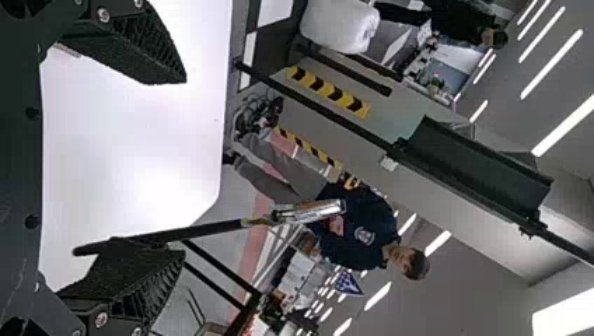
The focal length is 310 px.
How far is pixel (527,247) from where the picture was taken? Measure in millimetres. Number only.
2409
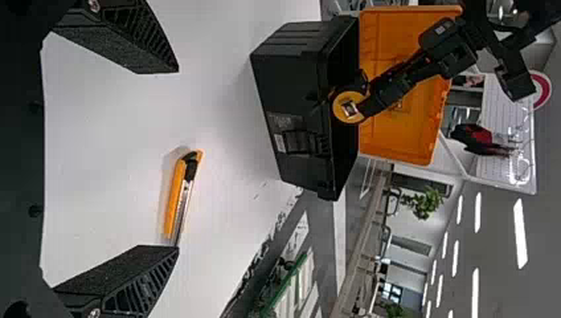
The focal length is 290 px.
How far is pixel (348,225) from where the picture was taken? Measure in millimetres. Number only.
6061
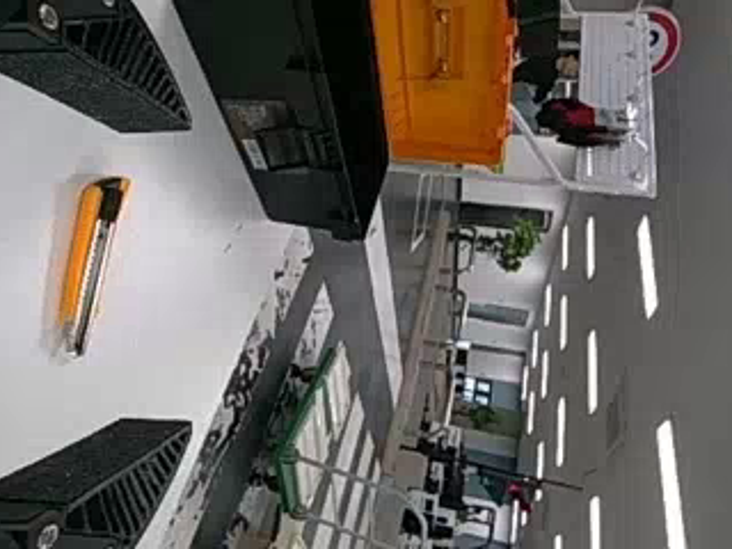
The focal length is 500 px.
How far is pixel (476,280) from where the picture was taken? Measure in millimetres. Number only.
11311
